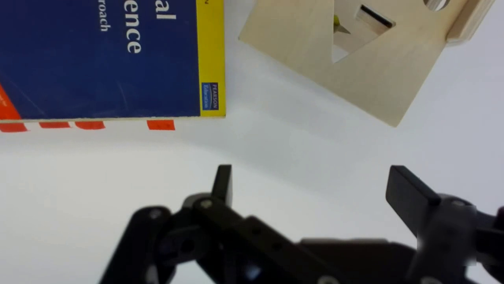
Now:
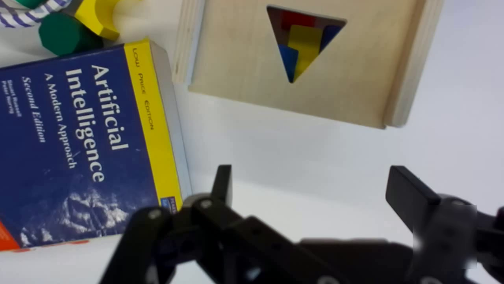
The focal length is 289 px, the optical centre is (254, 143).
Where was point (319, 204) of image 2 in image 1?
[346, 122]
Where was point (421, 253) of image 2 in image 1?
on the gripper
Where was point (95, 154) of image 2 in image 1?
[135, 19]
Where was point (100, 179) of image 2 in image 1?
[136, 50]
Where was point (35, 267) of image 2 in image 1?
[21, 158]
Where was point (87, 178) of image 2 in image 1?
[120, 46]
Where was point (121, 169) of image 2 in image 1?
[163, 43]
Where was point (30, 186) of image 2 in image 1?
[45, 45]
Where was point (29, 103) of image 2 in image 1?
out of view
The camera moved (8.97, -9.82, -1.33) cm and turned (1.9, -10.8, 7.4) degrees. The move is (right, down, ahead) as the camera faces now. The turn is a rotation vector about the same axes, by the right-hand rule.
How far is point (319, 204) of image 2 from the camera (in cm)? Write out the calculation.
Match in image 1: (346, 122)
Lens distortion: small
Without the rotation = (346, 122) rotated by (-1.9, 10.8, -7.4) degrees = (407, 114)
Parallax in y = 114 - 204 = -90 px
Pixels from centre = 114 - 143 = -29 px
Depth = (focal length × move down - pixels from centre × move ahead) / parallax = (289 × (-9.82) - (-29) × (-1.33)) / (-90) = (-2837.98 - 38.57) / (-90) = -2876.55 / (-90) = 32.0 cm
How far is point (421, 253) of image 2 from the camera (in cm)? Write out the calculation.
Match in image 1: it moves with the camera, so can't triangulate
Depth by eye ≈ 8.2 cm
